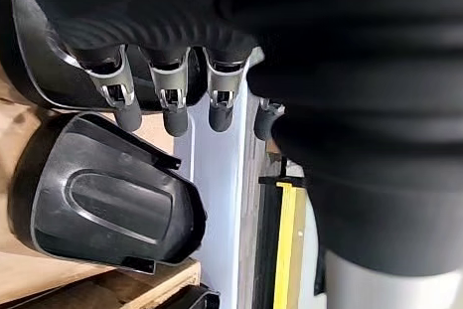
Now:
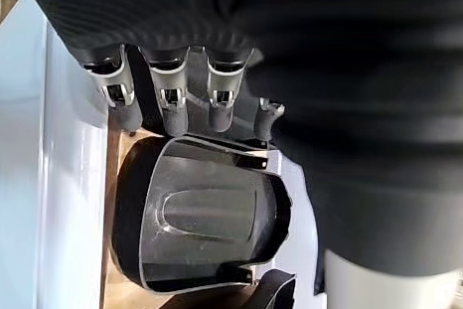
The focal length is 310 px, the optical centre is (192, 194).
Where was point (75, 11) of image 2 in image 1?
on the gripper
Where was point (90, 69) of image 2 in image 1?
on the gripper
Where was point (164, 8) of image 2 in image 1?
on the gripper
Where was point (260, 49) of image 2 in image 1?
on the gripper
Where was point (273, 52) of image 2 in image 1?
on the gripper
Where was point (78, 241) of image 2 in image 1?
out of view
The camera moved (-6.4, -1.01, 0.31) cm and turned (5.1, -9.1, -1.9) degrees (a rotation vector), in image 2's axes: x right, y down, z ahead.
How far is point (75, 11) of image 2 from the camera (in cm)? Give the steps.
In image 1: it moves with the camera, so can't triangulate
Depth by eye ≈ 7.9 cm
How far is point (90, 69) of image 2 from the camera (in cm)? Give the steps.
In image 1: it moves with the camera, so can't triangulate
Depth by eye ≈ 12.2 cm
